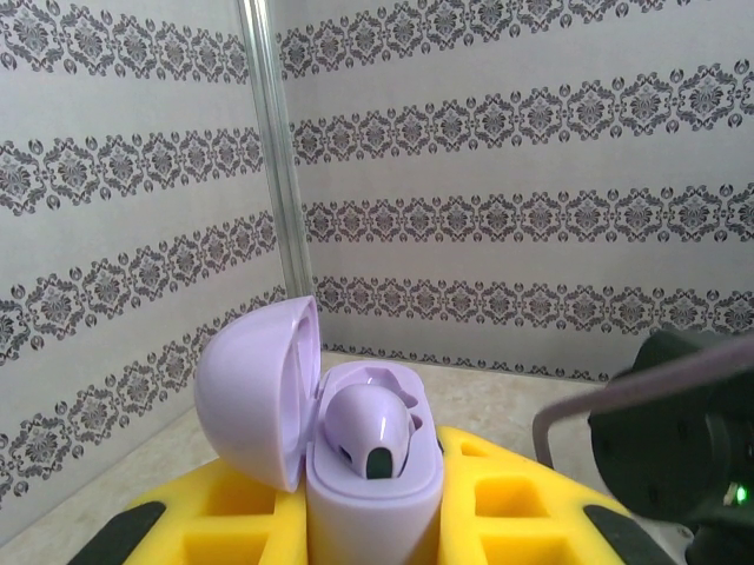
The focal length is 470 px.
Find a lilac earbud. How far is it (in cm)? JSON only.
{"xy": [368, 418], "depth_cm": 7.6}
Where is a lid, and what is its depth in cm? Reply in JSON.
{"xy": [257, 373], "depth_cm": 7.4}
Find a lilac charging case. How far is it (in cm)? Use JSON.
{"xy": [263, 399], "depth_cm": 7.2}
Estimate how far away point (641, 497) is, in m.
0.169
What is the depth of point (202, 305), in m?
0.667
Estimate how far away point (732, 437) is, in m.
0.150
